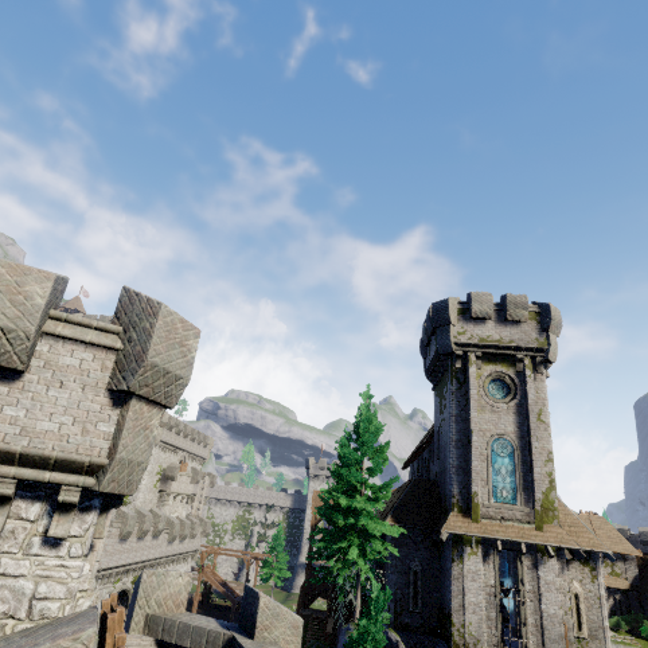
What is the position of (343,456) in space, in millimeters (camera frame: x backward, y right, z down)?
(-24828, 1109, 7800)

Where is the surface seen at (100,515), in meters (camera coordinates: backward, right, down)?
(-7.80, -4.21, 3.63)

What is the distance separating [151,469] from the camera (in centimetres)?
5321

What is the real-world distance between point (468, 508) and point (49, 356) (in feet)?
78.2

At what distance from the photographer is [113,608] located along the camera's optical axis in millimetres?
6993

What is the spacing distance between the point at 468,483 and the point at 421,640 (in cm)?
923

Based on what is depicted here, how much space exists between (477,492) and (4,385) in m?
24.1

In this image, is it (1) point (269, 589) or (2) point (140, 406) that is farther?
(1) point (269, 589)

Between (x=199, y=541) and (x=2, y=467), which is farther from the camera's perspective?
(x=199, y=541)

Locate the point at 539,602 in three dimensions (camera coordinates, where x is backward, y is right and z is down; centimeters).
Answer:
(-2240, 1120, 1461)

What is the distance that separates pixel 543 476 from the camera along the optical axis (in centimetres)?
2518

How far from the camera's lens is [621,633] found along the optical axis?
3684 cm

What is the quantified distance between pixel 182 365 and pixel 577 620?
2831cm

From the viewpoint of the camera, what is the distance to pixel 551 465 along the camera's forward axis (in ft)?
83.4

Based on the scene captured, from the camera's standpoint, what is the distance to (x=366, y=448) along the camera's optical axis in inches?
975

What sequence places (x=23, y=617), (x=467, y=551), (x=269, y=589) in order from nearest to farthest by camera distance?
(x=23, y=617), (x=467, y=551), (x=269, y=589)

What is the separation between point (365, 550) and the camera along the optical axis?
23.1m

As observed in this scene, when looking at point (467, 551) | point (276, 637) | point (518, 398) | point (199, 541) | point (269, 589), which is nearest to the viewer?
point (276, 637)

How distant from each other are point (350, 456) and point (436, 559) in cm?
885

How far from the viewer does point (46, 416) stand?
7301 millimetres

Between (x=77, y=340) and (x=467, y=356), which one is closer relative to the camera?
(x=77, y=340)

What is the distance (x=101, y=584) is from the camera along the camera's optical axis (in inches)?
1212

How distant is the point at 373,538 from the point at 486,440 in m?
8.98
